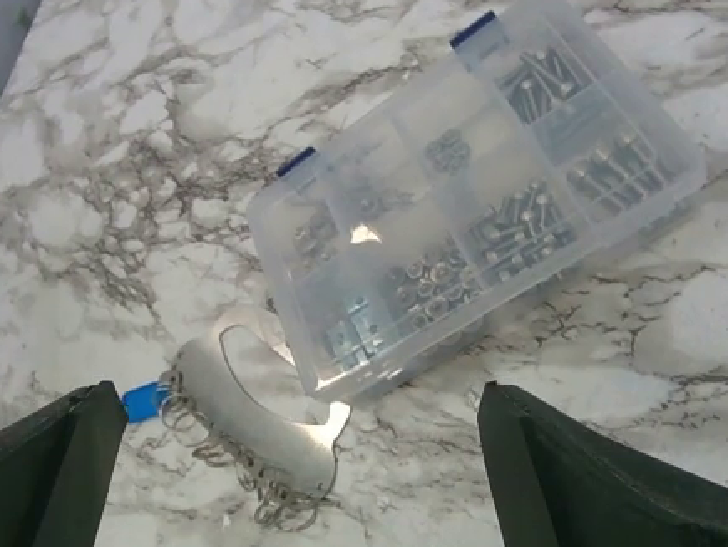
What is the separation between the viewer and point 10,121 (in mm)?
668

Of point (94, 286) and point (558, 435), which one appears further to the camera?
point (94, 286)

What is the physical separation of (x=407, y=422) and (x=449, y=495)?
0.140ft

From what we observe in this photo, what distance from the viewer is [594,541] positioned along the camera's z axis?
8.7 centimetres

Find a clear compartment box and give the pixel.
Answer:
(476, 194)

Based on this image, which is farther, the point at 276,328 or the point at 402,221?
the point at 276,328

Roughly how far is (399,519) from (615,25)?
0.278 meters

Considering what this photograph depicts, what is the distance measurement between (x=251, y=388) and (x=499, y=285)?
0.553 feet

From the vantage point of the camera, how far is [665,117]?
282 millimetres

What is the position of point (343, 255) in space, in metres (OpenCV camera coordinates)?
(-0.011, -0.009, 0.353)

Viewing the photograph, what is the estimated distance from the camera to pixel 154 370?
43.4cm

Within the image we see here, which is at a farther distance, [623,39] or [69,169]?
[69,169]

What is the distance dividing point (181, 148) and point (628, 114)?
33.0 centimetres

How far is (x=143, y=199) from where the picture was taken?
1.662 feet

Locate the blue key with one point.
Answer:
[141,398]

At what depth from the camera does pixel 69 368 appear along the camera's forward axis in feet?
1.571

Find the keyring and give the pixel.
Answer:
(258, 430)

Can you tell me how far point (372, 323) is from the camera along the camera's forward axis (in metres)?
0.319

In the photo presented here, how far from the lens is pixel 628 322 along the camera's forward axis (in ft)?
0.981

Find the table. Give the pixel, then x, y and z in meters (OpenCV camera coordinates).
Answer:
(718, 330), at (0.147, 0.024, 0.280)

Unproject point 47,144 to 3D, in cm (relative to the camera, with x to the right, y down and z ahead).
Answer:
(-30.1, -12.3, 61.1)
